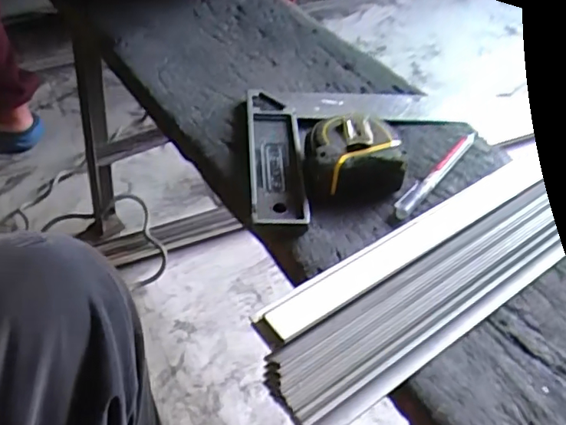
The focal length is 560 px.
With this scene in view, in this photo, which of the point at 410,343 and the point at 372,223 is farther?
the point at 372,223

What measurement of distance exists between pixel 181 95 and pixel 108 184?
1.325 ft

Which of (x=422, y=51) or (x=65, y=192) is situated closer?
(x=65, y=192)

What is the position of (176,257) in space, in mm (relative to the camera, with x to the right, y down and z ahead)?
(-173, 73, 920)

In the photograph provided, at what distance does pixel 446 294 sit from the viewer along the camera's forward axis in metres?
0.393

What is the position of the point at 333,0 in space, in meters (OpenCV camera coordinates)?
(0.133, -0.563, 1.495)

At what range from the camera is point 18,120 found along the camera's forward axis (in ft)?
3.467

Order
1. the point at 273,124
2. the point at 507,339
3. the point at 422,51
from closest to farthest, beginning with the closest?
the point at 507,339, the point at 273,124, the point at 422,51

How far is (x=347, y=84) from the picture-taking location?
589 millimetres

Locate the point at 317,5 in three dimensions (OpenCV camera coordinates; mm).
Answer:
(90, -543, 1481)

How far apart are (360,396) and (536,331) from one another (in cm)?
14.1

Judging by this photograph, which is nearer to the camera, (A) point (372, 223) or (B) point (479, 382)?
(B) point (479, 382)

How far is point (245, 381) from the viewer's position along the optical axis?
78.0cm

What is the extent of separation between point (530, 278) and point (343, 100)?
0.247 meters

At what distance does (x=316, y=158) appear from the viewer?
0.458m

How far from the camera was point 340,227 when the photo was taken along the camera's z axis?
1.476ft

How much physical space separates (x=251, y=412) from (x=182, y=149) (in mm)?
391

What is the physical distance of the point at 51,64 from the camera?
1.246m

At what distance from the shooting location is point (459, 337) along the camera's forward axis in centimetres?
38.7

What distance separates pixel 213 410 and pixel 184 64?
1.471 ft

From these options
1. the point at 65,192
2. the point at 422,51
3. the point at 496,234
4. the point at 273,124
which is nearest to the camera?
the point at 496,234

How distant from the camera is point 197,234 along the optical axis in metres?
0.939

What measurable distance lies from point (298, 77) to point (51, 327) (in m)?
0.385
